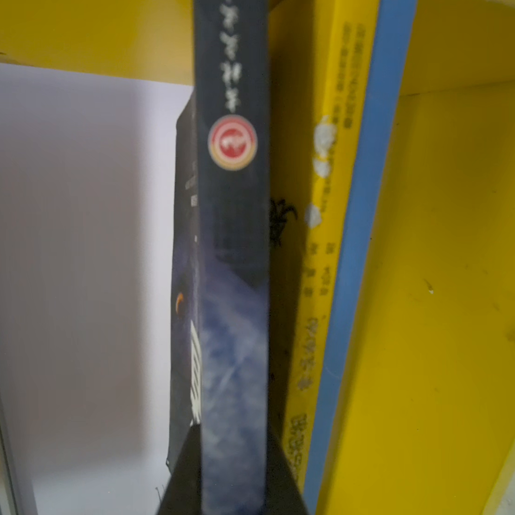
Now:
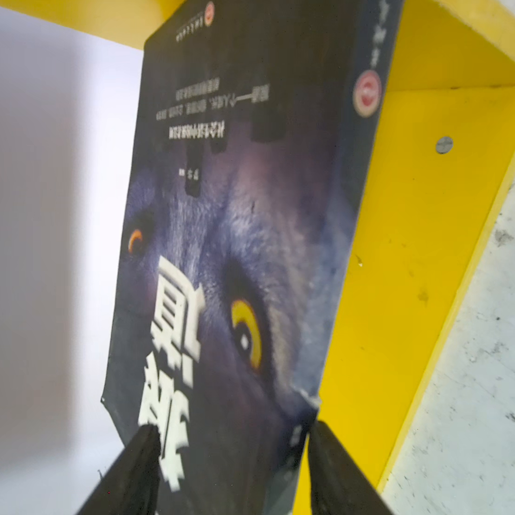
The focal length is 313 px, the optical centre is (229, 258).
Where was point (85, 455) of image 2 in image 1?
[154, 463]
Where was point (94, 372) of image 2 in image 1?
[163, 385]
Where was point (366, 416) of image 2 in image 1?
[444, 471]
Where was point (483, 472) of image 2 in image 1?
out of view
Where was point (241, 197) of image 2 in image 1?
moved
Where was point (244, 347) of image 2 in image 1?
moved
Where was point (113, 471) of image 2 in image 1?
on the gripper
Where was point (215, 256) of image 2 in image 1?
moved
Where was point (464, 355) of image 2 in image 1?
out of view
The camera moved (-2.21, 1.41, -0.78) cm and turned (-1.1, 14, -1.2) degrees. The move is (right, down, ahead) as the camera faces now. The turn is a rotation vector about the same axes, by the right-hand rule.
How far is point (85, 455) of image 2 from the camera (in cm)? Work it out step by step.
Match in image 1: (154, 463)
Lens distortion: small, but non-square pixels can throw off triangulation
Depth by eye ≈ 46.0 cm
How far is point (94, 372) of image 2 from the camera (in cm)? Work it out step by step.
Match in image 1: (163, 385)
Lens distortion: small, but non-square pixels can throw off triangulation
Depth by eye ≈ 42.4 cm
